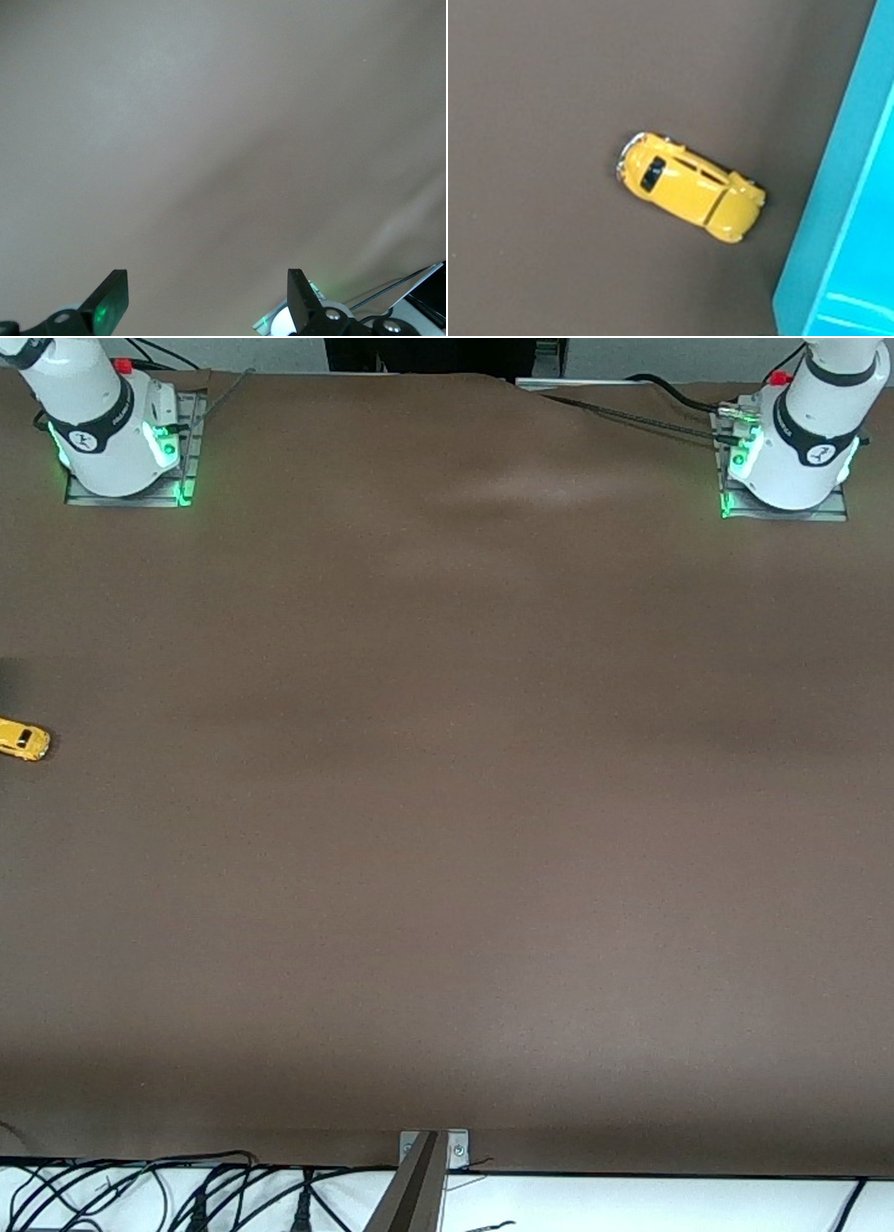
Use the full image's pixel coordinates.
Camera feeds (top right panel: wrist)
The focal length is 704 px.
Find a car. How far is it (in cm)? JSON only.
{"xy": [691, 186], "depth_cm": 49.2}
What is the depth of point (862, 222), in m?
0.523
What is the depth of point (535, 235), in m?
0.537
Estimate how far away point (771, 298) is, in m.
0.539
